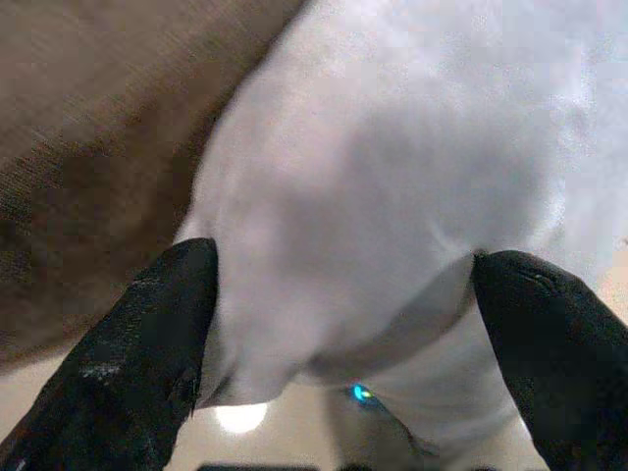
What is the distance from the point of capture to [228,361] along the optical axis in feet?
0.305

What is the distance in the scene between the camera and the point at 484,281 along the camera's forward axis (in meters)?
0.093

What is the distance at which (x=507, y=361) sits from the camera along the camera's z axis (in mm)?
90

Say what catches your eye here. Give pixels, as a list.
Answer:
- pillow [392,196]

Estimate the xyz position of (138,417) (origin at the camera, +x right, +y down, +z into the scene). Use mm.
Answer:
(-29, 30, 65)

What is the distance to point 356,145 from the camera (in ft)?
0.287

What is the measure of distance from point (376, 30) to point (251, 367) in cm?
8.1

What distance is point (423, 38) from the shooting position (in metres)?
0.088

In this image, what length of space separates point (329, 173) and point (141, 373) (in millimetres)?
50

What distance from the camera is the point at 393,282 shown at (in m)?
0.094

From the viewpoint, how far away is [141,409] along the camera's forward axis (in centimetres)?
6.5

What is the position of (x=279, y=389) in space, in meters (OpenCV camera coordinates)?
(-0.010, 0.042, 0.108)

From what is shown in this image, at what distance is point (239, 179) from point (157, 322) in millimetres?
37

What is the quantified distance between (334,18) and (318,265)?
54 millimetres

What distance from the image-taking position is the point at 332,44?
0.289 ft

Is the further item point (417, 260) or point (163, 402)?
point (417, 260)

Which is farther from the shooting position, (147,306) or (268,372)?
(268,372)
